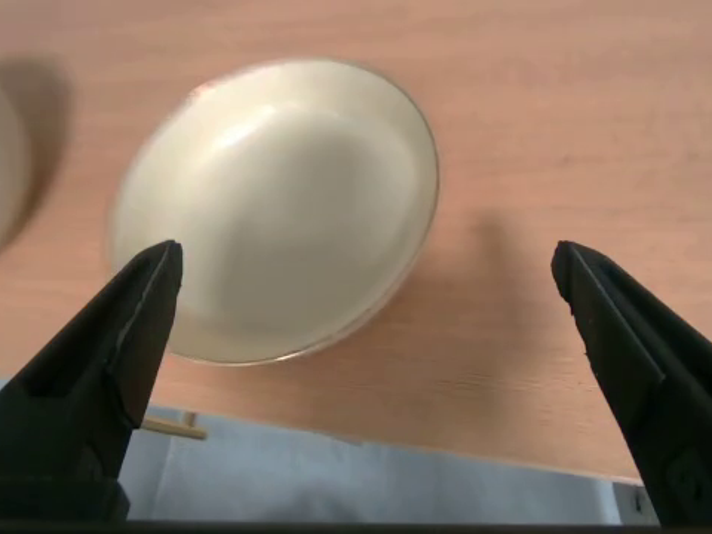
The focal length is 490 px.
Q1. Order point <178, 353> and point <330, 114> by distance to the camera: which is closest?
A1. Of the two, point <178, 353> and point <330, 114>, the one nearest the camera is point <178, 353>.

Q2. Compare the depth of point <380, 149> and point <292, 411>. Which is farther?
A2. Ranking point <380, 149> and point <292, 411> by depth, the farther comes out as point <380, 149>.

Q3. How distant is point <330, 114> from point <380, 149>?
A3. Point <380, 149> and point <330, 114> sit about 2.8 cm from each other.

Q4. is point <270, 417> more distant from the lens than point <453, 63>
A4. No

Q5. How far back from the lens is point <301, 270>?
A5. Relative to the camera, point <301, 270> sits at a depth of 19.6 cm.

